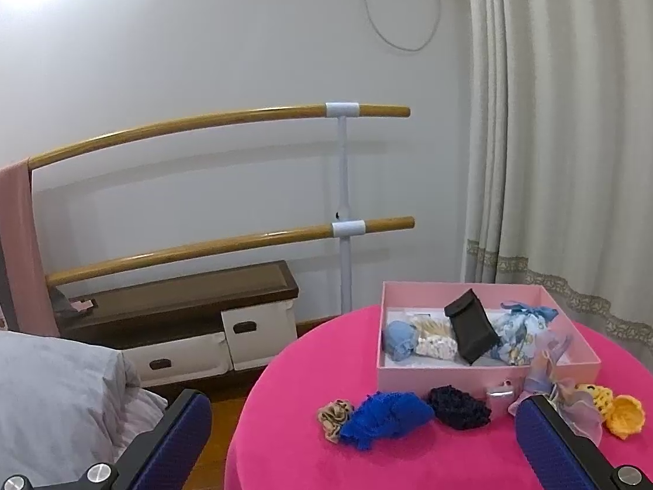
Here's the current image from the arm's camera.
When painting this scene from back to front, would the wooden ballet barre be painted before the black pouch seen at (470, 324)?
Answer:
yes
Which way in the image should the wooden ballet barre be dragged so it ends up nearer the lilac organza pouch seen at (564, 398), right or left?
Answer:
right
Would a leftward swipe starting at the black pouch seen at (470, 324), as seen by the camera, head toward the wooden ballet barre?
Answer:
yes
